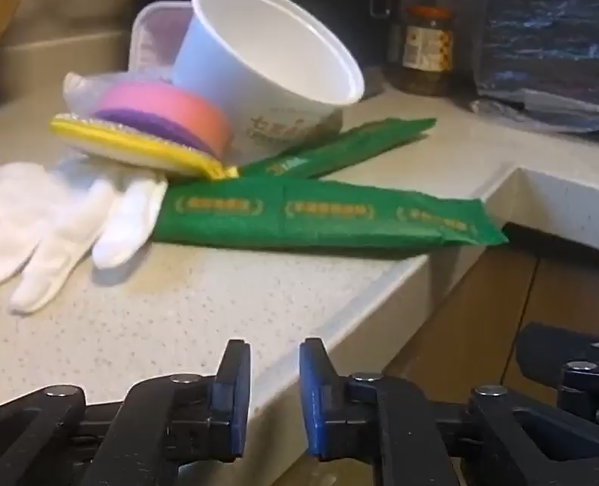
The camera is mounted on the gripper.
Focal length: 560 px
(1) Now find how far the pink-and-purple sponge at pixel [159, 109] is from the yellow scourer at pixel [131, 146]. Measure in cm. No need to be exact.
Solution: 7
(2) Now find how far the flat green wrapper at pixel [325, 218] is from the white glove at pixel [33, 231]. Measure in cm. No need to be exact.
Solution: 15
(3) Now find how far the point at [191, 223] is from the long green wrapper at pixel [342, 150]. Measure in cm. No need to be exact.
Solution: 16
